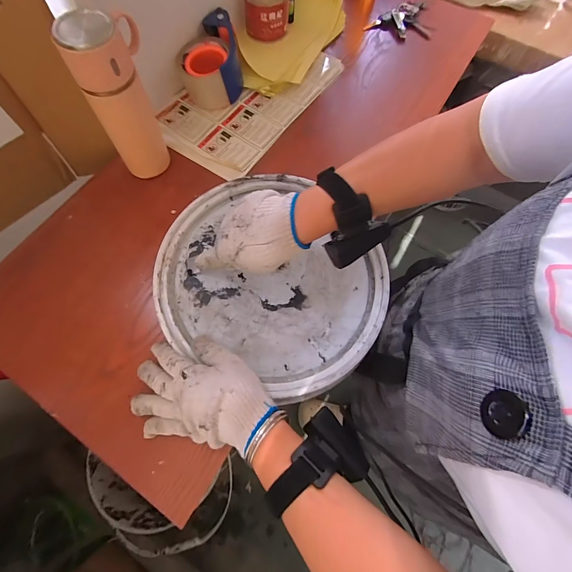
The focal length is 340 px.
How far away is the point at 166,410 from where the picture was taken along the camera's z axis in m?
0.38

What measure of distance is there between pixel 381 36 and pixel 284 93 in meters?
0.27

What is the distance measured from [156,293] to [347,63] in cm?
55.9

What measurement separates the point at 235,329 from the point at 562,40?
3.071 feet

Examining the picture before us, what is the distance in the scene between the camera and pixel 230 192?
0.48 m

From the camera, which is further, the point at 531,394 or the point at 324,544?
the point at 324,544

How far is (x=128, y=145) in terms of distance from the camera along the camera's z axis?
0.46 metres

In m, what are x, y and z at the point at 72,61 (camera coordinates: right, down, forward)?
(-0.220, -0.232, 0.320)

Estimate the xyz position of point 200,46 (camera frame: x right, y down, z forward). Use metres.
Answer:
(-0.144, -0.400, 0.521)

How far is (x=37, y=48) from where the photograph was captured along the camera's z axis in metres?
0.39

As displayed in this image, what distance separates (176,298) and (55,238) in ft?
0.71

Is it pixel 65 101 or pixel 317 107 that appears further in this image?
pixel 317 107

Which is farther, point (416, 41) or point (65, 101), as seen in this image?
point (416, 41)

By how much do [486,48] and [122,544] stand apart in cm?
147.2

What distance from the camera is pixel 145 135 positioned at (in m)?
0.45

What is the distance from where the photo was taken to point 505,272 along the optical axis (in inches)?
8.31

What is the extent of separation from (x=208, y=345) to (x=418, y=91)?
584mm

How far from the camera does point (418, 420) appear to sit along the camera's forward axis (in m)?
0.29

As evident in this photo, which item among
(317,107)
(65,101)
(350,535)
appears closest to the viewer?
(350,535)

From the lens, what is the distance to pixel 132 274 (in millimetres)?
461

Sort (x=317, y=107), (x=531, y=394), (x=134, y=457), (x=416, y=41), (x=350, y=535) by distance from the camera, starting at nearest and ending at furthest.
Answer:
1. (x=531, y=394)
2. (x=350, y=535)
3. (x=134, y=457)
4. (x=317, y=107)
5. (x=416, y=41)

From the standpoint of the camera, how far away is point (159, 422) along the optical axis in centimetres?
39.3

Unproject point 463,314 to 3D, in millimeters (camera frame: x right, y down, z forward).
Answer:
(125, 18, 249)
